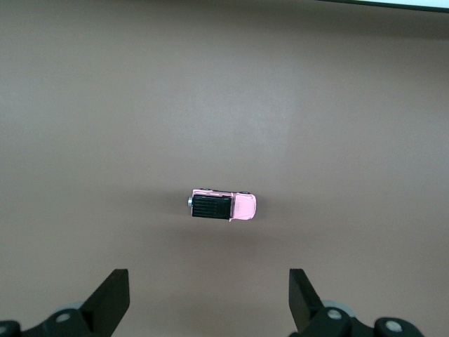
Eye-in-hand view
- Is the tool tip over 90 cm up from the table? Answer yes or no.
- no
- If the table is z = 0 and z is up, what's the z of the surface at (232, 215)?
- 3.9 cm
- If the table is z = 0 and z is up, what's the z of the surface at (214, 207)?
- 4.9 cm
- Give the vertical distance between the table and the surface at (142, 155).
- 0.0 cm
